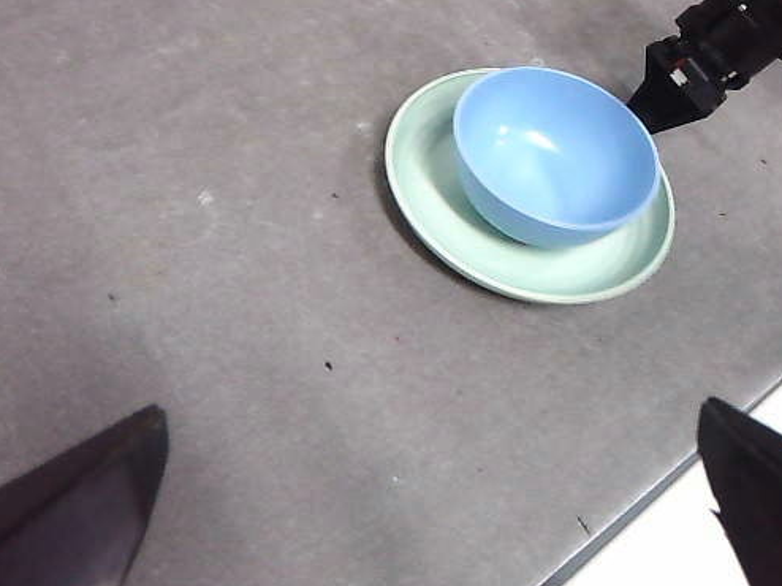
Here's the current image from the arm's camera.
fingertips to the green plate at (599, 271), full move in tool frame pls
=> Right 0.105m, down 0.106m, forward 0.328m
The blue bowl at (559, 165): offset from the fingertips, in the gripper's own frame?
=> Right 0.085m, down 0.050m, forward 0.387m
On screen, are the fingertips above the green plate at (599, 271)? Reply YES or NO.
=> NO
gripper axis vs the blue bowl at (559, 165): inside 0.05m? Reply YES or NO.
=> NO
